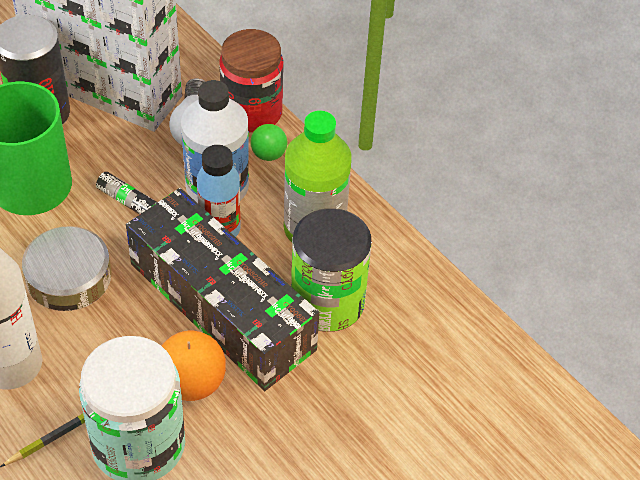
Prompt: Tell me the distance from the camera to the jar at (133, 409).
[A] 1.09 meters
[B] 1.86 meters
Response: A

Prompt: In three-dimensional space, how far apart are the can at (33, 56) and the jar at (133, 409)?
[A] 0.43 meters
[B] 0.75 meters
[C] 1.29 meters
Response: A

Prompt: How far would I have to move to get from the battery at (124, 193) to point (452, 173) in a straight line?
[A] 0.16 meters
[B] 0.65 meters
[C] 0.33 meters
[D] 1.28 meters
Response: D

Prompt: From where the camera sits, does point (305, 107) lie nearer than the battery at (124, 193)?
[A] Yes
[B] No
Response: B

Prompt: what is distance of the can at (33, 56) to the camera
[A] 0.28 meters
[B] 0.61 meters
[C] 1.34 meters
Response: C

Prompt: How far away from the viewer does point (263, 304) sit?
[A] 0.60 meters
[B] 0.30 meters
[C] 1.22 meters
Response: C

